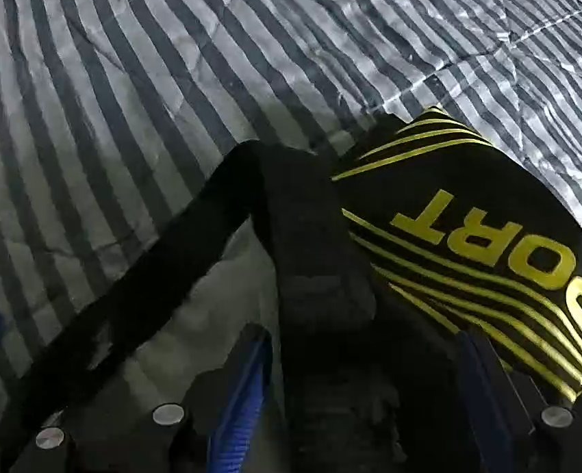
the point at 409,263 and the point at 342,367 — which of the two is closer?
the point at 342,367

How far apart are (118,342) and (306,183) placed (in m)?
0.10

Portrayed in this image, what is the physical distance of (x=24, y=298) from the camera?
170 mm

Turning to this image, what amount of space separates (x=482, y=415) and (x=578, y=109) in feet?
0.89

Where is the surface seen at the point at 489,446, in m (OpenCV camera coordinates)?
(0.041, 0.046, 0.076)

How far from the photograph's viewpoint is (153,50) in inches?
8.66

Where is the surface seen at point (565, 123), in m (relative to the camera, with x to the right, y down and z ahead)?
(0.187, -0.079, 0.240)

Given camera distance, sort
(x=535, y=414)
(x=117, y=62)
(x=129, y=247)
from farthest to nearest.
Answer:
(x=117, y=62) > (x=129, y=247) > (x=535, y=414)

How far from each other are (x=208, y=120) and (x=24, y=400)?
16.2cm

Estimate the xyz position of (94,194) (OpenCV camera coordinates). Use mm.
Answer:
(-96, -19, 190)

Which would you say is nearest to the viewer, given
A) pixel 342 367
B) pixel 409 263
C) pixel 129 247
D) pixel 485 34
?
pixel 342 367

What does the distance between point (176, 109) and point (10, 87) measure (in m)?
0.12

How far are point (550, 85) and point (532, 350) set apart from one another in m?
0.22

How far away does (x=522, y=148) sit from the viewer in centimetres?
22.6

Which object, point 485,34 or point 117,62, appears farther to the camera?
point 485,34

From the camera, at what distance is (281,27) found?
0.23 meters

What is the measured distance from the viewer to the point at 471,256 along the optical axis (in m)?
0.15

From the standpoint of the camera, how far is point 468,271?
14.9 cm

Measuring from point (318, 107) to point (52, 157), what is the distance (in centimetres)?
14.4

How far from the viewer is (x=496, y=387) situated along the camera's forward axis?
0.08 meters

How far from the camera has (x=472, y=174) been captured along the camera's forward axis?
168 mm

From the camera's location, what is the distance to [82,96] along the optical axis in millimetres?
206

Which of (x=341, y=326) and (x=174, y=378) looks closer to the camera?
(x=341, y=326)
